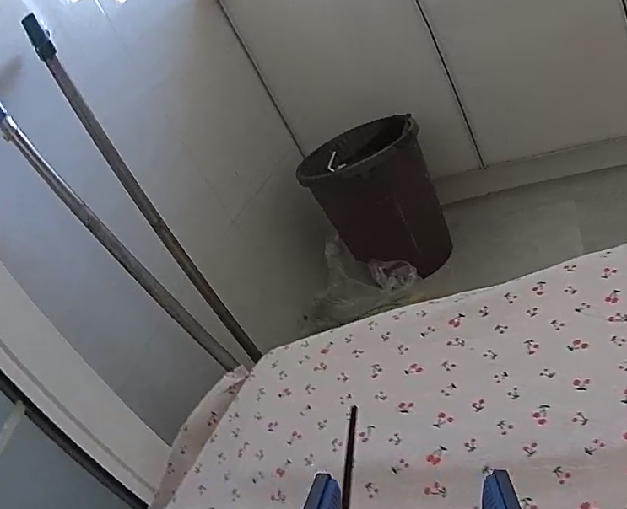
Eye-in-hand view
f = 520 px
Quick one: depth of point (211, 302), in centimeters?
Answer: 77.2 cm.
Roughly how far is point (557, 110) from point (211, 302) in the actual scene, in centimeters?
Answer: 81.5 cm.
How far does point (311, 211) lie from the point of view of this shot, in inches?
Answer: 49.0 in.
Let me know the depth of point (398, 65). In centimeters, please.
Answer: 107.7 cm.
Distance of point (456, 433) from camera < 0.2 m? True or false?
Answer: False.
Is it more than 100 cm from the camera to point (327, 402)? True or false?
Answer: False.
